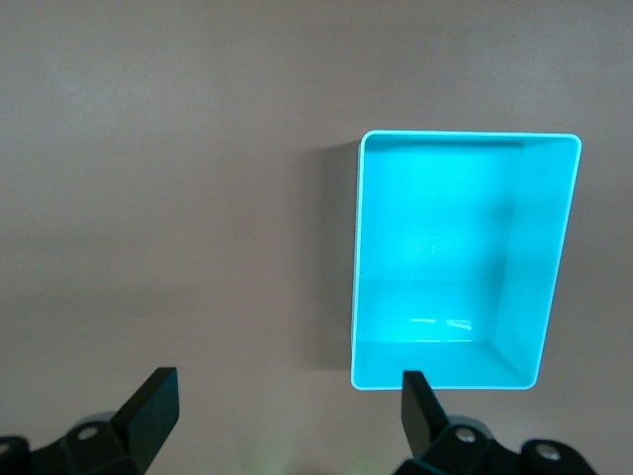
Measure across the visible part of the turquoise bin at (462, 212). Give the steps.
Real size ≈ 25.0 cm
Edges: (355, 257), (558, 265)
Apparent size = √((558 − 355)² + (265 − 257)²) = 203 px
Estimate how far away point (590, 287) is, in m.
0.56
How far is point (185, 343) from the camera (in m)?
0.58
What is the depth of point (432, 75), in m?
0.48
